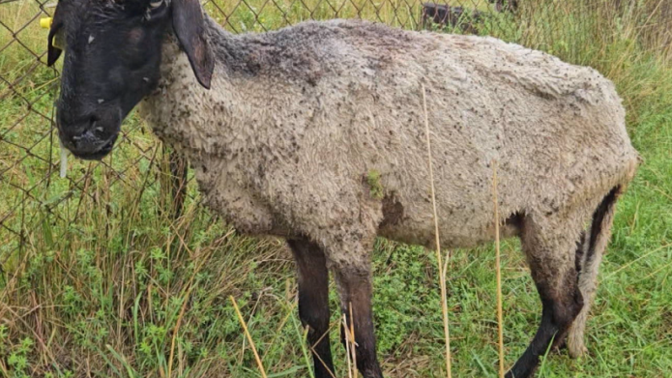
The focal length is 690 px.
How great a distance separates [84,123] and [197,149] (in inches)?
18.6

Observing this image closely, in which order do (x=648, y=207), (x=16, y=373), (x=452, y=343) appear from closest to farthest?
(x=16, y=373), (x=452, y=343), (x=648, y=207)

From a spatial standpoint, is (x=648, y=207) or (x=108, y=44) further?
(x=648, y=207)

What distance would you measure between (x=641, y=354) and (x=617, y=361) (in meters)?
0.12

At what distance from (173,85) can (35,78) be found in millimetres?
3315

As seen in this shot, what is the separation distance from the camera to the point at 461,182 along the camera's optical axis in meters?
2.63

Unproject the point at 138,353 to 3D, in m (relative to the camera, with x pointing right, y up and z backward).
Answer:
(-0.78, -0.65, -2.79)

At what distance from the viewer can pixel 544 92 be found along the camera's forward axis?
2.76 m

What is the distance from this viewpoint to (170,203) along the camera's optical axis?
312 centimetres

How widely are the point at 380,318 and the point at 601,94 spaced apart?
1.49 metres

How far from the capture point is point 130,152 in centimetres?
354

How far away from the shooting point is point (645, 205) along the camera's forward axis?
433 cm

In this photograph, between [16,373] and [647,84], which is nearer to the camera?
[16,373]

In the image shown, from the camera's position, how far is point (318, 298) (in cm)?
279

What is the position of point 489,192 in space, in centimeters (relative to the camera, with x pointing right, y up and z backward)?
(60, -2, -267)

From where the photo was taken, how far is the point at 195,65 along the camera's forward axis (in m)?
2.07

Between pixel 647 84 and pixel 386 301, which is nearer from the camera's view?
pixel 386 301

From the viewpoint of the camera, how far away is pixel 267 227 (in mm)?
2477

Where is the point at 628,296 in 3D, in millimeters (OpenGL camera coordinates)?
(1504, -553, -3524)

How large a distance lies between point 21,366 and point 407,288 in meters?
1.95

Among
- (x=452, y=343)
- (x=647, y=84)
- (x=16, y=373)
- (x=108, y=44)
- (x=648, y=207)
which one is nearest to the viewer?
(x=108, y=44)

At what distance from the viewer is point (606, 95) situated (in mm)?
2840

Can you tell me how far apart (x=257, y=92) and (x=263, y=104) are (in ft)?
0.16
